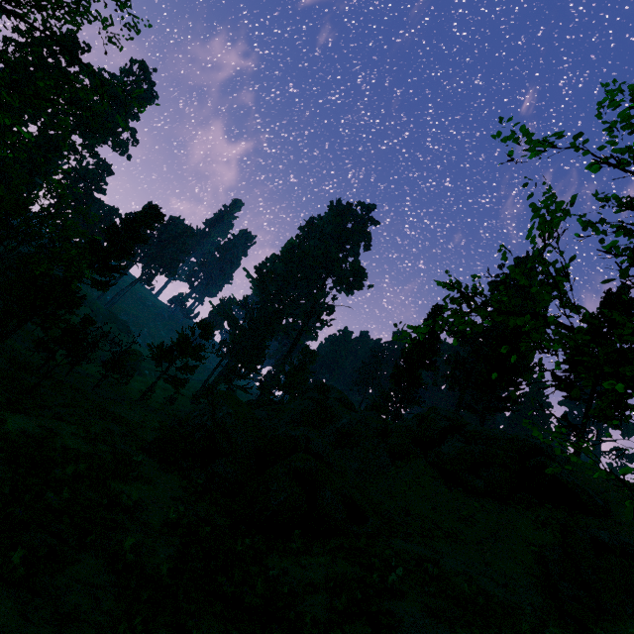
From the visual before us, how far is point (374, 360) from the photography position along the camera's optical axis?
78.8 m

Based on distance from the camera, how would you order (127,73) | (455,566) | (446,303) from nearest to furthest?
(446,303)
(455,566)
(127,73)

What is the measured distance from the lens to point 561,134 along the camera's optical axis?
10.8 ft

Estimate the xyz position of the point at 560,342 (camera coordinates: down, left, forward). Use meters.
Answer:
(0.27, -2.56, 3.34)

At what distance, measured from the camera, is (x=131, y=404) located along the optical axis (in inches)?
1251

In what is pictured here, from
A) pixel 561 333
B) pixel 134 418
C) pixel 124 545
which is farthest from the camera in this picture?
pixel 134 418

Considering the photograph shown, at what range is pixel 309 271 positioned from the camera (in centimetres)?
7306

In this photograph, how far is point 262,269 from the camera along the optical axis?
255 ft

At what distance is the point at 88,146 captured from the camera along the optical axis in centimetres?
6825

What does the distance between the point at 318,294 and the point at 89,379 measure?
41.7m

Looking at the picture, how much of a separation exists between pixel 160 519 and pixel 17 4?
18664 mm

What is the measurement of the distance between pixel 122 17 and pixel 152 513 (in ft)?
59.5

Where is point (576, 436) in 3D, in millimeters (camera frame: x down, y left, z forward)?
(1680, -3645, 4461)

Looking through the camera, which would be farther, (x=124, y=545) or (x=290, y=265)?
(x=290, y=265)

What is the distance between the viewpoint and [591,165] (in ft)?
10.3

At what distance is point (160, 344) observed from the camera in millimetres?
34531

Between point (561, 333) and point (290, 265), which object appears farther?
point (290, 265)

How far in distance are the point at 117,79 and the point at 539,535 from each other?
9987 cm

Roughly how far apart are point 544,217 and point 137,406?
121 ft

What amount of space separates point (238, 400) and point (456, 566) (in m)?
14.8

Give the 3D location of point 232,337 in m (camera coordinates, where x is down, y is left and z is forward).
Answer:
(4.30, 17.93, 67.12)

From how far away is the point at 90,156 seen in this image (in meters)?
68.8

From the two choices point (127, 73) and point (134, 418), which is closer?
point (134, 418)
